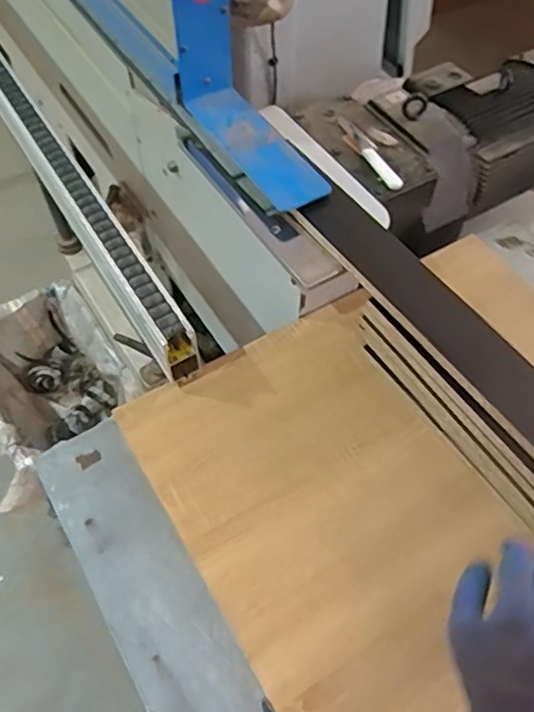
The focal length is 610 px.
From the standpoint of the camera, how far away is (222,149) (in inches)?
33.12

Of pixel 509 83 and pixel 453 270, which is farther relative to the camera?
pixel 509 83

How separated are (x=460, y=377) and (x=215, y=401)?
29.5cm

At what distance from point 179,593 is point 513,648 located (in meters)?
0.343

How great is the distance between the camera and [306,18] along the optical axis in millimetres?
1120

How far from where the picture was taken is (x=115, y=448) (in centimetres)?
73.6

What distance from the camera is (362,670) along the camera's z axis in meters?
0.590

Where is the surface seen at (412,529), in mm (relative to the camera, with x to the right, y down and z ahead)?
(161, 193, 670)

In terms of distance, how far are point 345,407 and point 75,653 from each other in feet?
3.029

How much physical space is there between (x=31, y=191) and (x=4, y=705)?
1.437 m

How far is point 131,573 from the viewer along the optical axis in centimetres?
66.4

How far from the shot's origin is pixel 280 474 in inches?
27.93

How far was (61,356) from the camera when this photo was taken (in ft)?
5.342

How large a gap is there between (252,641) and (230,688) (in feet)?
0.154

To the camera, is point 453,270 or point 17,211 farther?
point 17,211

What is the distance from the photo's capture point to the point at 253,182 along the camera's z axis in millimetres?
833

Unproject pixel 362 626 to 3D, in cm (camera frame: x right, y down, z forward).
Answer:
(9.6, 27.5, 61.4)

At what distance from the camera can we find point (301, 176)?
0.809 meters

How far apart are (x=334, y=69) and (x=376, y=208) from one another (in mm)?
586

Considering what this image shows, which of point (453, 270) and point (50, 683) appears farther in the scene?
point (50, 683)

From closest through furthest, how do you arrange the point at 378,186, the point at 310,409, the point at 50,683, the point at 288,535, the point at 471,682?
the point at 471,682, the point at 288,535, the point at 310,409, the point at 378,186, the point at 50,683

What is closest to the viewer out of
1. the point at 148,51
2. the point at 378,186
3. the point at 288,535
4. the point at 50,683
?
the point at 288,535

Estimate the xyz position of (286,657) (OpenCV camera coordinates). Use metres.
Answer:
(0.020, 0.299, 0.602)
